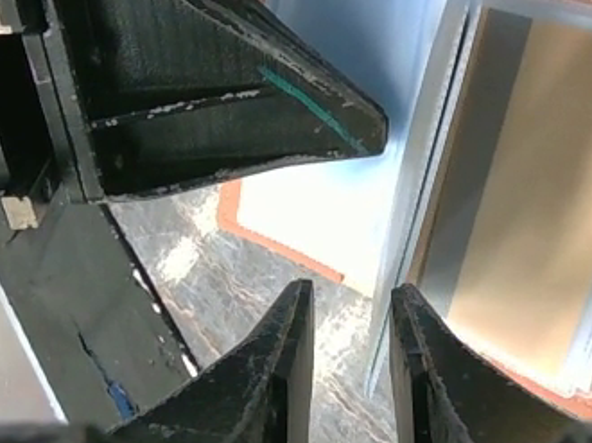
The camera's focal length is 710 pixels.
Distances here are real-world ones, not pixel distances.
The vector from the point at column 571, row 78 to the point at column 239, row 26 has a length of 8.4 cm.
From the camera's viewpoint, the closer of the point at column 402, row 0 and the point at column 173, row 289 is the point at column 402, row 0.
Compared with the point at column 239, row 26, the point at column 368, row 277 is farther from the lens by 5.5 cm.
